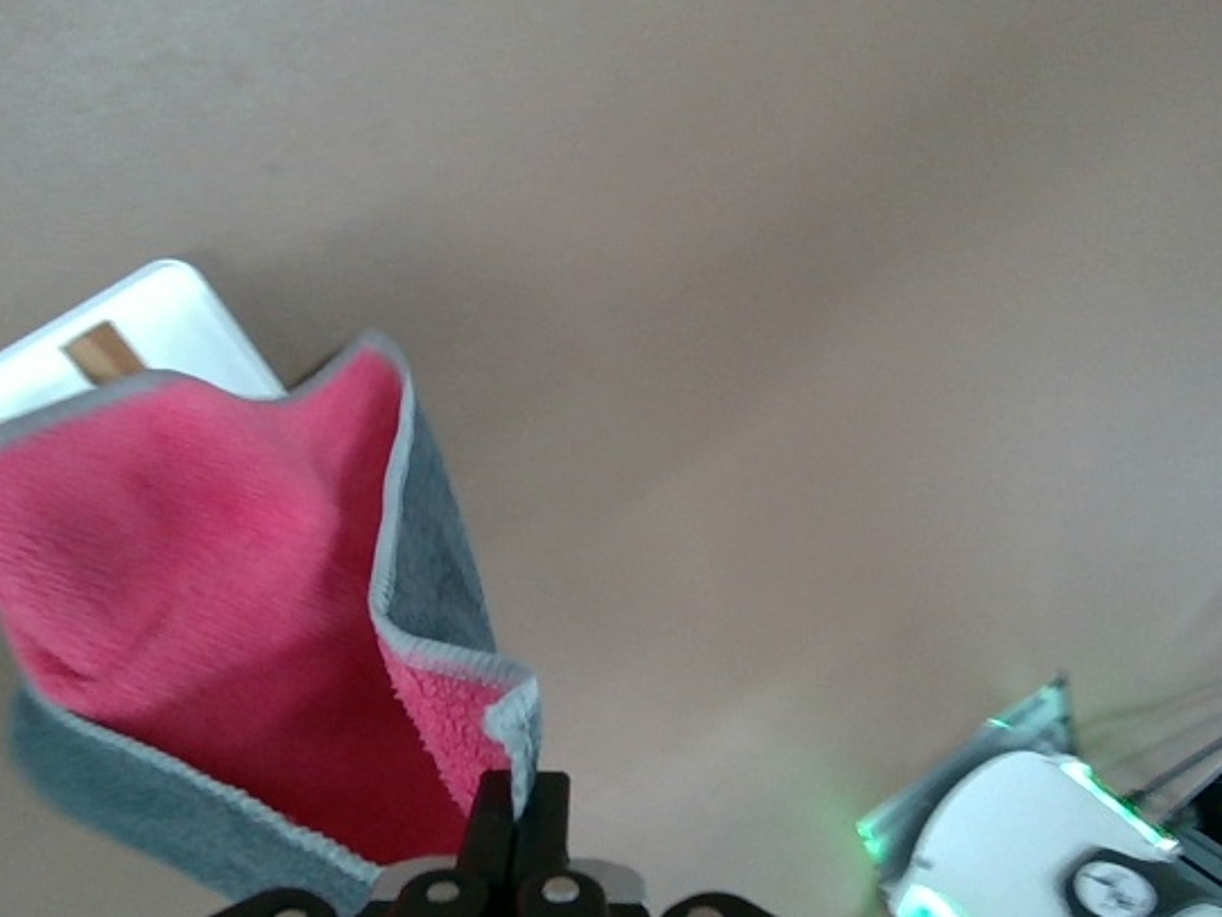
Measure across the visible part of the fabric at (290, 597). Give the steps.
Actual span: about 12.3 cm
Edges: (16, 709), (463, 528)
Apparent span = sqrt((463 - 16)^2 + (709 - 528)^2) = 482 px
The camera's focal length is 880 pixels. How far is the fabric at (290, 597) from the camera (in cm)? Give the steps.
Depth = focal length * actual span / apparent span = 880 * 12.3 / 482 = 22.5 cm
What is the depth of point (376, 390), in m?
0.28
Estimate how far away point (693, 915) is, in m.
0.11
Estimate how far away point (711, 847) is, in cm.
54.1
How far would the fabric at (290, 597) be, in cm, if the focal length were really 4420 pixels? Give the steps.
Depth = focal length * actual span / apparent span = 4420 * 12.3 / 482 = 112.8 cm
